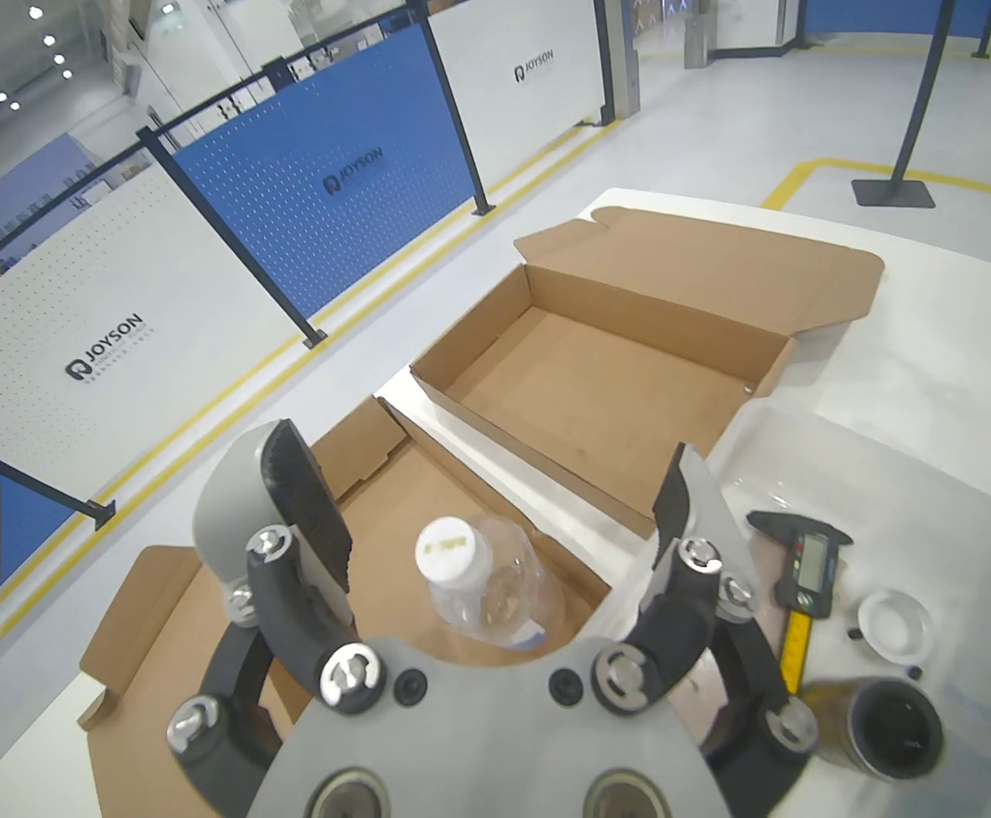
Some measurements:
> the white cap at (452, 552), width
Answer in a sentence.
The white cap at (452, 552) is approximately 3.5 cm in width.
